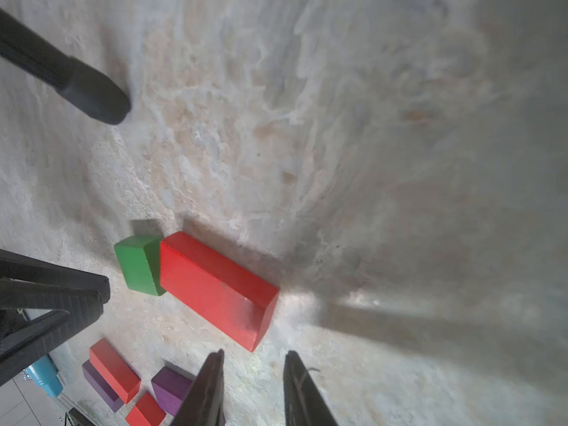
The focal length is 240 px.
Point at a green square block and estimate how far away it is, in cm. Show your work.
Location: (138, 250)
Edges: (137, 236), (140, 291)
Span in pixels = sqrt((140 - 137)^2 + (291 - 236)^2) = 55 px
Physical span ≈ 3.1 cm
Depth = focal length * physical span / span in pixels = 240 * 3.1 / 55 = 13.5 cm
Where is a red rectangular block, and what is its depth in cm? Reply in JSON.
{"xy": [142, 411], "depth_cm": 23.3}
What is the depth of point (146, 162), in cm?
13.0
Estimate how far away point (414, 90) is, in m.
0.06
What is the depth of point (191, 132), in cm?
10.8
